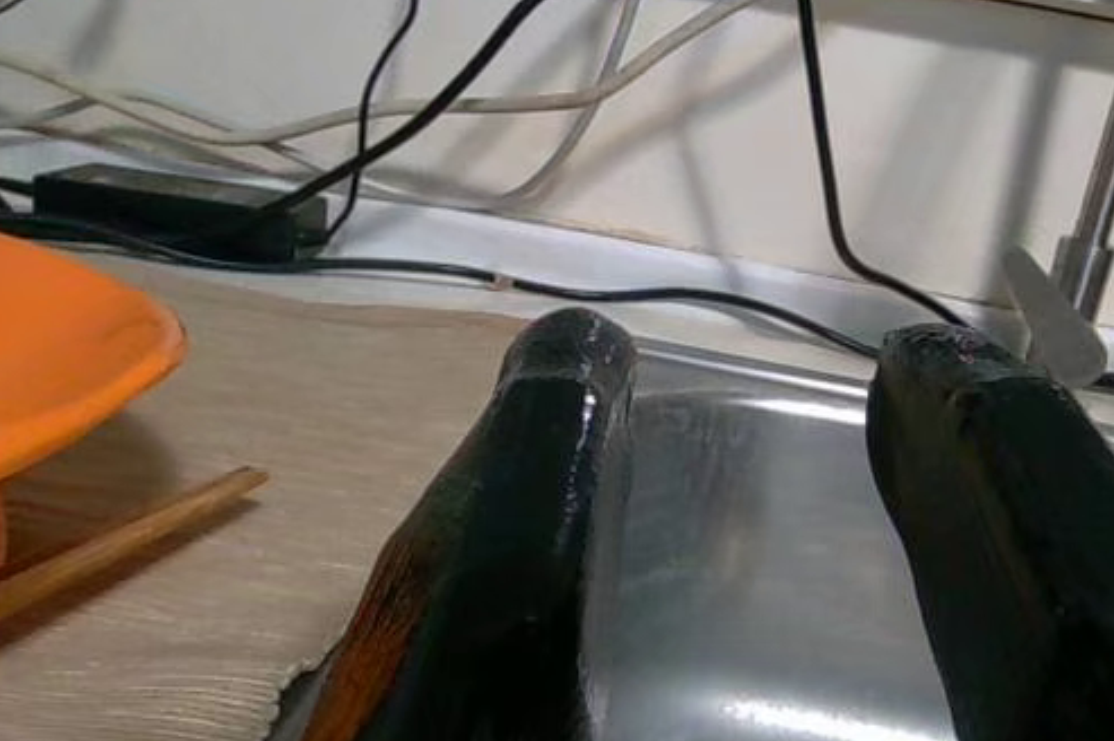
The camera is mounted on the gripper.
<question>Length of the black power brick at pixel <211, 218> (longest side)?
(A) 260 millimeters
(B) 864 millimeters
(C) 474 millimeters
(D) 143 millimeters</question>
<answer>D</answer>
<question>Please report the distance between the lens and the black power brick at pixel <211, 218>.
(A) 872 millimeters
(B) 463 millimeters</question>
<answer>B</answer>
